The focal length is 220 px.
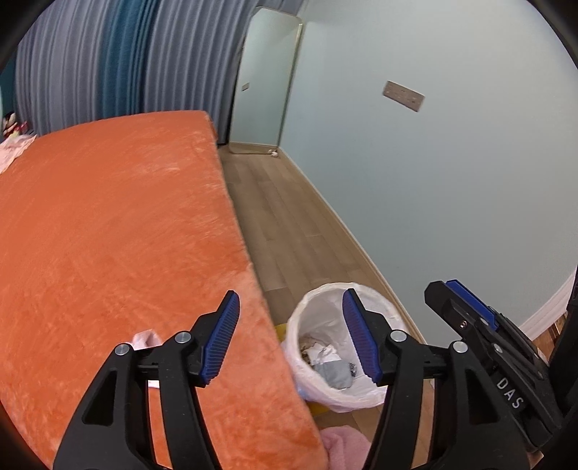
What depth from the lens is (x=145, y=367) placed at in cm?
6.0

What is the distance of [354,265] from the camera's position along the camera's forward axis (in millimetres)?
1236

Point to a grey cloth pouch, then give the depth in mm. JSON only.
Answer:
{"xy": [332, 374], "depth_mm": 444}

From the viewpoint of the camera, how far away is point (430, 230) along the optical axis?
2.782 ft

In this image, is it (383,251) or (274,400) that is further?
(383,251)

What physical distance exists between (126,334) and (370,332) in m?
0.38

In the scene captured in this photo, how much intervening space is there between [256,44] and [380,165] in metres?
1.51

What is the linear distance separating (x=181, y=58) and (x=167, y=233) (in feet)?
5.50

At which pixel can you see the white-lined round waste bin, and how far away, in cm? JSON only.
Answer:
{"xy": [361, 397], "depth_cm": 27.0}

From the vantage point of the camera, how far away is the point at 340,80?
118.2 cm

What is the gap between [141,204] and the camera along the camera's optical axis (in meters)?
0.49

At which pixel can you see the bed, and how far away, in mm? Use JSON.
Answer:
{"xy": [108, 223], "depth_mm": 416}

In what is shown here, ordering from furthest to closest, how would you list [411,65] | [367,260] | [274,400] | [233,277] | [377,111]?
[367,260]
[377,111]
[411,65]
[233,277]
[274,400]

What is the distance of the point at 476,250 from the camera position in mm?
648

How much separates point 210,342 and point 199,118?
52.30 inches

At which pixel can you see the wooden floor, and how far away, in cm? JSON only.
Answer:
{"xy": [282, 217], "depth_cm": 139.0}

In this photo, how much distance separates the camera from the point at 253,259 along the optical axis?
1084mm

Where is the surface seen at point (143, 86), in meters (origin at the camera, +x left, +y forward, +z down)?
(1.175, 1.193, -1.191)

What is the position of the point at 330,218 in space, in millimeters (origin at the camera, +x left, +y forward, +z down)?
(-268, 1464, -106)

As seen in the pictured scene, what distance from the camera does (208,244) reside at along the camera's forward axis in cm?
45.9

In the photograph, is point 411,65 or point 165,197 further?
point 411,65
